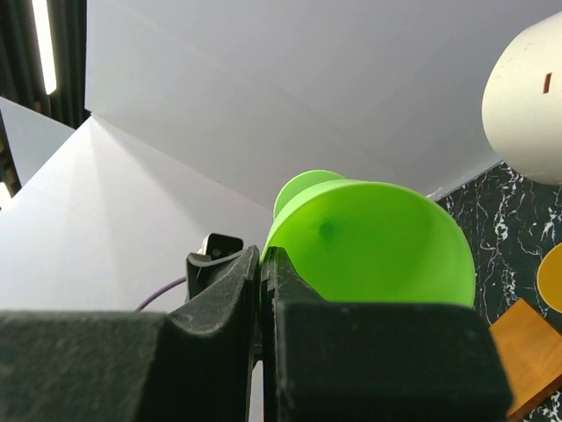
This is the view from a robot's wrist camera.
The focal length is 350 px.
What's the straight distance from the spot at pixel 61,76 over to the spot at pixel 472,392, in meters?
3.497
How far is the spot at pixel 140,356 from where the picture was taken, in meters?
0.031
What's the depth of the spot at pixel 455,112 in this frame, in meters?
0.730
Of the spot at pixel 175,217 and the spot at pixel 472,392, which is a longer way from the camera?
spot at pixel 175,217
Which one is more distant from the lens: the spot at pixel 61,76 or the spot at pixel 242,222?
spot at pixel 61,76
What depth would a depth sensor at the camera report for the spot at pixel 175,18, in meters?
0.754
